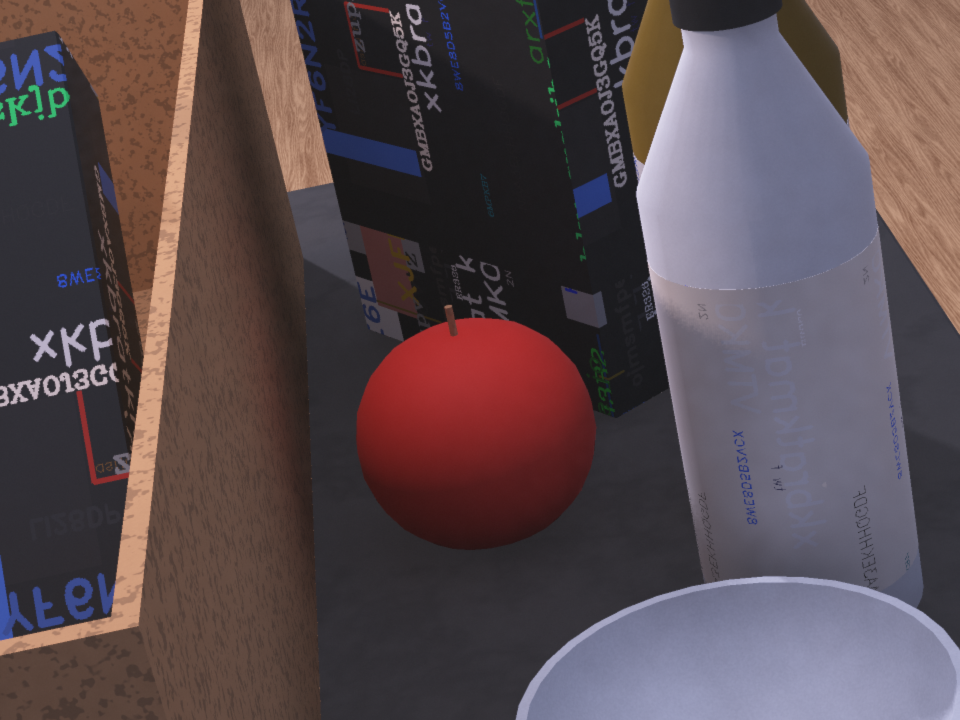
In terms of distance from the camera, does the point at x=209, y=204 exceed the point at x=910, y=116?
no

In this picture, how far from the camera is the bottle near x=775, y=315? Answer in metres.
~0.602 m

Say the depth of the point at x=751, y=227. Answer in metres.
~0.592 m

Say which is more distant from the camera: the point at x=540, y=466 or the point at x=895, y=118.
the point at x=895, y=118

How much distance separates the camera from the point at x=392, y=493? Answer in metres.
~0.716 m

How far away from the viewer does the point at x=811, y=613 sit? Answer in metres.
~0.618 m

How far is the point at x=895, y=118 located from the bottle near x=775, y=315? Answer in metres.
~2.674 m

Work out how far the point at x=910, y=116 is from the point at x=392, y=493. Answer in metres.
~2.597 m

